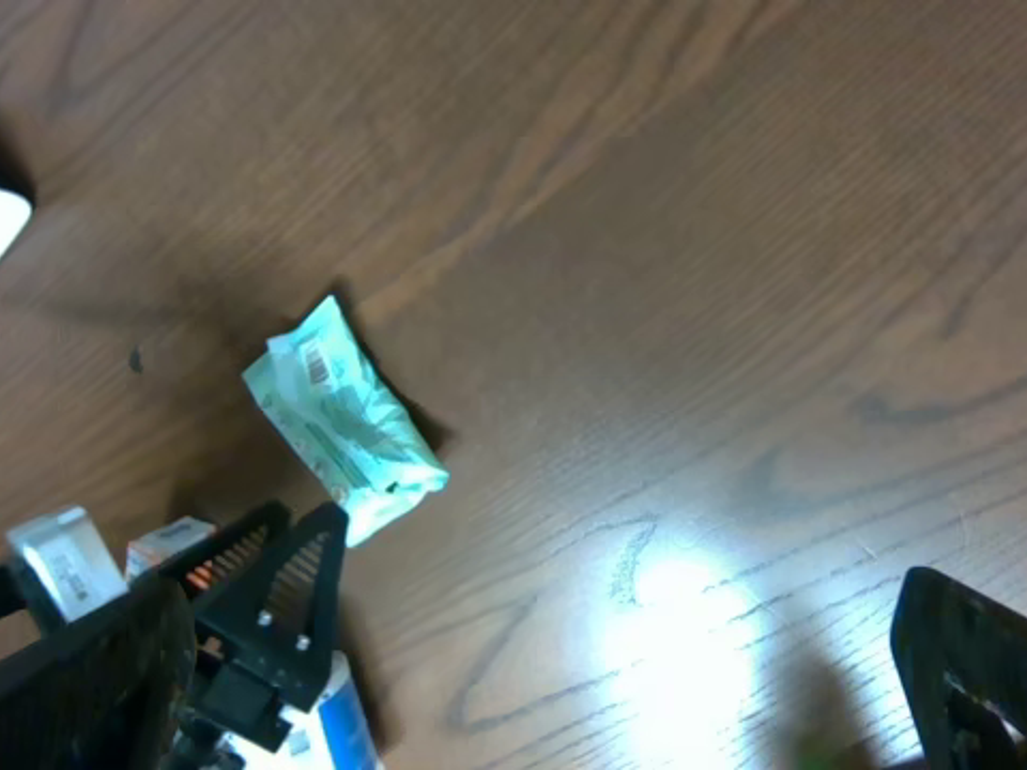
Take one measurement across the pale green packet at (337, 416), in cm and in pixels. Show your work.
Real span ≈ 12.4 cm
Edge pixels: (285, 335), (401, 515)
Span in the image = √((401 - 285)² + (515 - 335)²) = 214 px
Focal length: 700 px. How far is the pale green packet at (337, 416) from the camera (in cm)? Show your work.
Distance from the camera = focal length · real span / span in the image = 700 · 12.4 / 214 = 40.6 cm
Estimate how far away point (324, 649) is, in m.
0.305
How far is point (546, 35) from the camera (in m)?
0.365
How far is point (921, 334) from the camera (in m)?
0.345
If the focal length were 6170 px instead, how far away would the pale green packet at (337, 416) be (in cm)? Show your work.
Distance from the camera = focal length · real span / span in the image = 6170 · 12.4 / 214 = 357.5 cm
